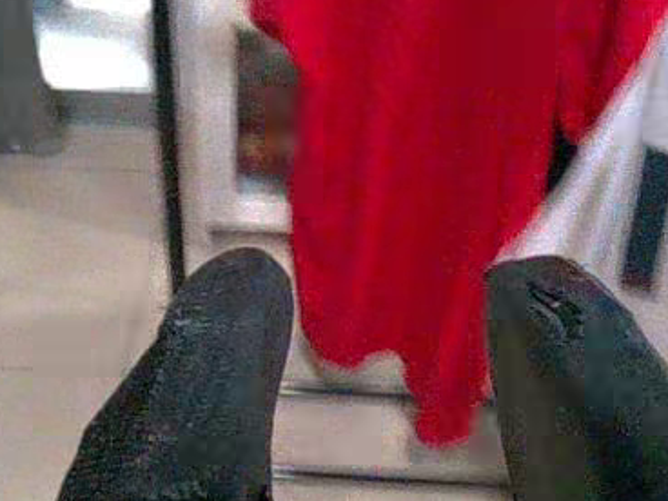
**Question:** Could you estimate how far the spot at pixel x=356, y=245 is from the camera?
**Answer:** roughly 82.5 cm

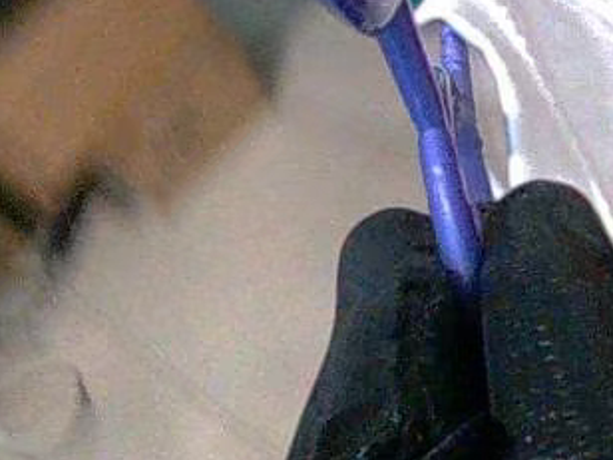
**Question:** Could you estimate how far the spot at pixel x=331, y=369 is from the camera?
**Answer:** roughly 7.1 cm

